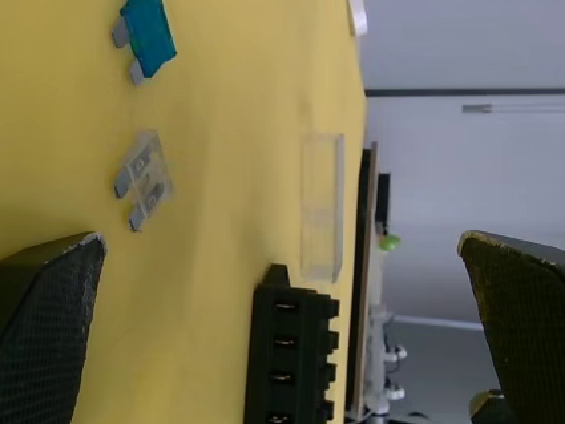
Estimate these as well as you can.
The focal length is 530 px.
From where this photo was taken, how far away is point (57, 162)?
9.2 cm
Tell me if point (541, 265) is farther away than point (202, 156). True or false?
False
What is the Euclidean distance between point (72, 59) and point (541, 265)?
8.7 cm
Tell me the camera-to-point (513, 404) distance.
8.6 cm
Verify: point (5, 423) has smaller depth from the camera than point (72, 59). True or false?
True
